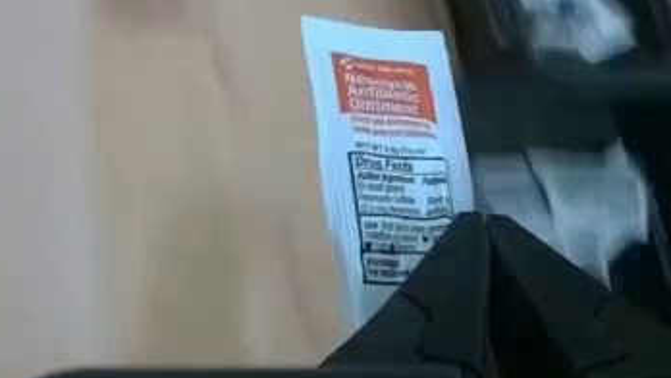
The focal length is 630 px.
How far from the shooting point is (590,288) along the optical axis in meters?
0.074

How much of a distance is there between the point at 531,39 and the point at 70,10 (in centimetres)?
14.2

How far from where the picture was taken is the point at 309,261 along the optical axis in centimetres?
20.3

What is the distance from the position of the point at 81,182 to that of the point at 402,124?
10.5 centimetres

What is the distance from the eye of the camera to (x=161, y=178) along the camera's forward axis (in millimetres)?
192

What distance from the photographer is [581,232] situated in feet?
0.775

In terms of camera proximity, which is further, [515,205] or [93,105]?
[515,205]

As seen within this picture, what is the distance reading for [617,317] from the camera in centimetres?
6.7

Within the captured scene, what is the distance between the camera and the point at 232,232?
196mm

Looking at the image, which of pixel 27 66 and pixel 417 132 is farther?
pixel 417 132

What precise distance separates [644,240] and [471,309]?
21.6cm

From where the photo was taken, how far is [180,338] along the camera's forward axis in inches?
7.23

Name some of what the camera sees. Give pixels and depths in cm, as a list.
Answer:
- ointment packet (388,164): 22.1 cm

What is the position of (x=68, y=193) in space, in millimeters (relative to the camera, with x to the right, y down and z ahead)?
(-71, 1, 182)

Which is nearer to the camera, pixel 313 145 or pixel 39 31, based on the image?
pixel 39 31

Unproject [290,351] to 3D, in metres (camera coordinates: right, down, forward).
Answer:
(-0.012, 0.047, 0.194)

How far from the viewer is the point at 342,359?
61 mm

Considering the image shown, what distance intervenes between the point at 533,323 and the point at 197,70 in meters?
0.157
